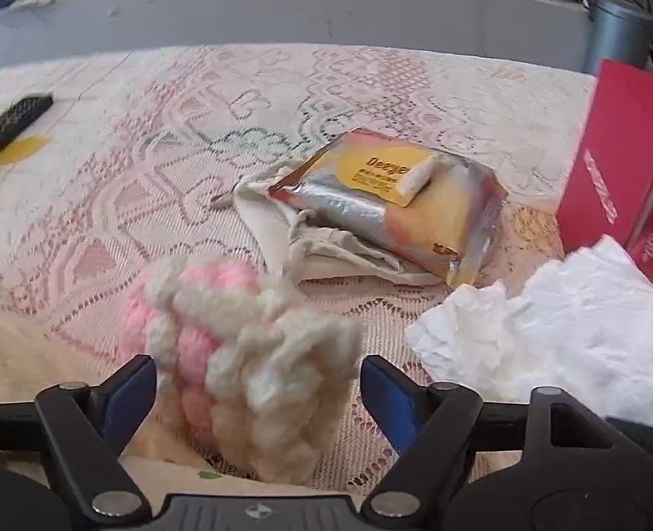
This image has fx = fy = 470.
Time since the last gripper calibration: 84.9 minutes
Estimate depth: the foil wet-wipe pack at x=395, y=203. Tell me briefly.

Roughly 244 millimeters.

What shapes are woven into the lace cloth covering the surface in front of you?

Hearts

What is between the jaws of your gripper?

A chunky pink and cream knitted item is between my jaws.

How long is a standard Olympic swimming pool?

50 metres

distance from camera to the spot at x=464, y=272? Tell me briefly.

It's roughly 231 millimeters from the lens.

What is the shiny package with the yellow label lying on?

A whitish cloth

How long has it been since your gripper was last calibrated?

It has been 84.9 minutes since my gripper was last calibrated.

